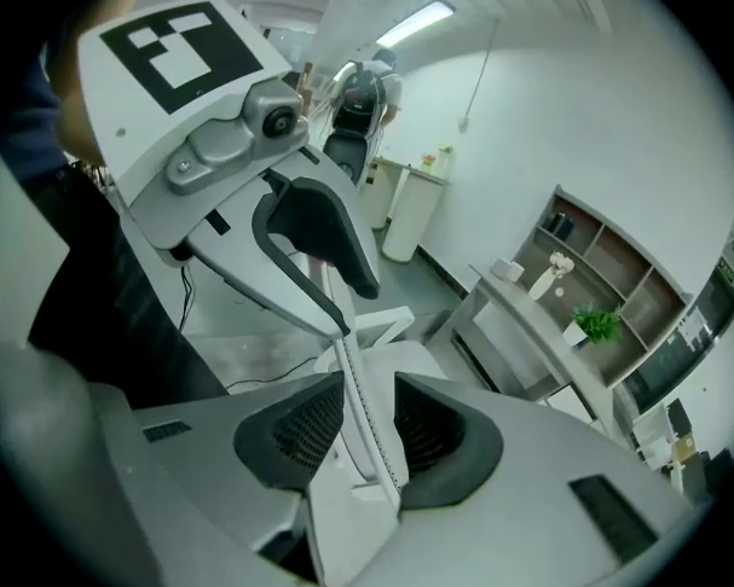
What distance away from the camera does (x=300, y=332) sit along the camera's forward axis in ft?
2.624

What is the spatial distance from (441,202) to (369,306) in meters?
1.180

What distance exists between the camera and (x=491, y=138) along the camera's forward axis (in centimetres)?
92.9

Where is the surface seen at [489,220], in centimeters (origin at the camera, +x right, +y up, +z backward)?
(88.0, 52.3, -110.6)

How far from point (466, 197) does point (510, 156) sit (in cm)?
46.2

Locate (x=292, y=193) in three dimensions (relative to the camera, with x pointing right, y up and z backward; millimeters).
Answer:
(-54, 71, -114)

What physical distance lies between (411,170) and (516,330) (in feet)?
3.802

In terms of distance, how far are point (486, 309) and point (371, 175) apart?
1600mm

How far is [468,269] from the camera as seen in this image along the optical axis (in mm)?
1316

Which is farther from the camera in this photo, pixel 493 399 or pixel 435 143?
pixel 435 143

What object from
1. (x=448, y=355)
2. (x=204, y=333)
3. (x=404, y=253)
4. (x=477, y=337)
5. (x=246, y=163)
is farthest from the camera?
(x=404, y=253)

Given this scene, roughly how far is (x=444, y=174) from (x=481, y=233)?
0.686 m

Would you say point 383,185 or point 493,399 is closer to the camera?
point 493,399

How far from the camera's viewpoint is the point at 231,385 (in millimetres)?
747

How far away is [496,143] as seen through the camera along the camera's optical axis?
2.988ft

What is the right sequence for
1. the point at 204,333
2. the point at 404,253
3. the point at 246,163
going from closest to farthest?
the point at 246,163 < the point at 204,333 < the point at 404,253

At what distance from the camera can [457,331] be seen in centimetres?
111.7

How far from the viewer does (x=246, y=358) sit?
2.576 feet

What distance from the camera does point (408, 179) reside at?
3.930 feet

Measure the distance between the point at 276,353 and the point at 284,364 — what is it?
0.119 meters

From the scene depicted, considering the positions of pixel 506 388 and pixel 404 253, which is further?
pixel 404 253

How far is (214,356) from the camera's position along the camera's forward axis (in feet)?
2.310

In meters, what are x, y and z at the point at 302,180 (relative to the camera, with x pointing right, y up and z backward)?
(-0.044, 0.077, -0.109)
